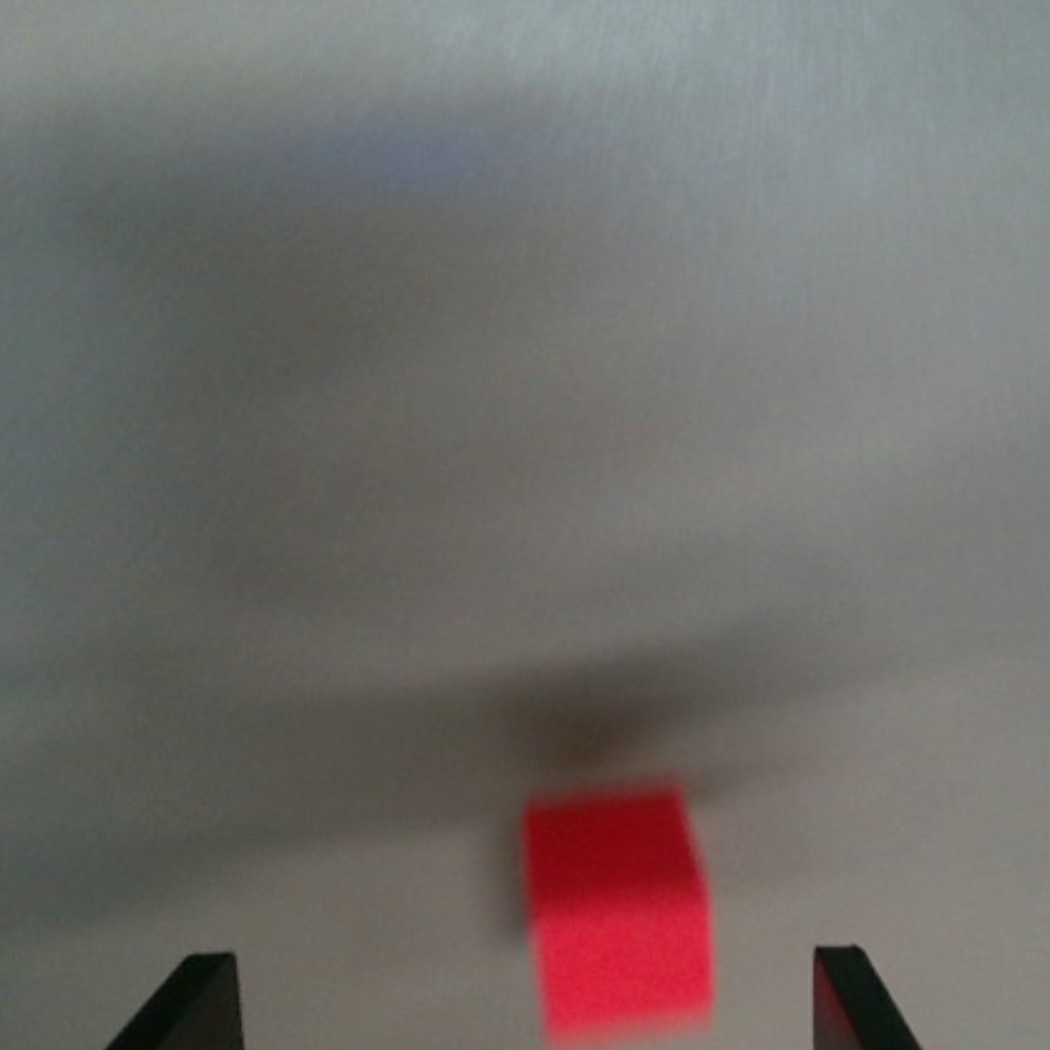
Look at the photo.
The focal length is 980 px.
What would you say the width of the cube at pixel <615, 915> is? 31 millimetres
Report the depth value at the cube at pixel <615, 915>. 168 millimetres
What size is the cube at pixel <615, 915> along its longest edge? 47 millimetres
